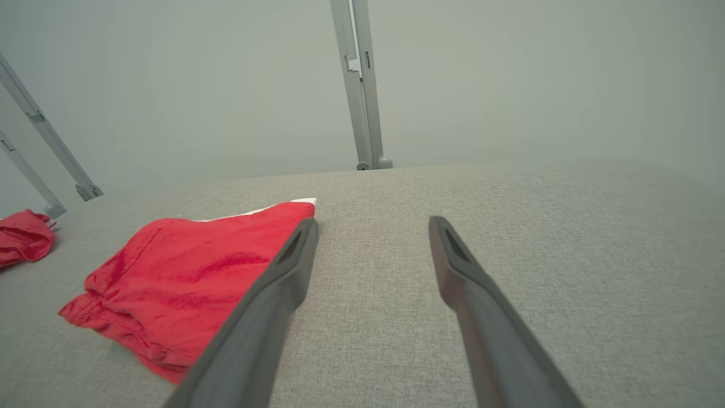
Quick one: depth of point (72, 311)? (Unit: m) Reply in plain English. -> From the lens, point (72, 311) is about 0.204 m away.
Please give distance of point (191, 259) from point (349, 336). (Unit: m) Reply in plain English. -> From point (191, 259) to point (349, 336) it is 0.154 m.
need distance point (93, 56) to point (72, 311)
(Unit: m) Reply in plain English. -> From point (93, 56) to point (72, 311) it is 0.834 m.
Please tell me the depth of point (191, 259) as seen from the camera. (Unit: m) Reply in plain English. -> Point (191, 259) sits 0.245 m from the camera.
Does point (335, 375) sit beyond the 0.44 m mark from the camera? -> Nope.
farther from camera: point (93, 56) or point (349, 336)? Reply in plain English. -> Measured from the camera, the farther of point (93, 56) and point (349, 336) is point (93, 56).
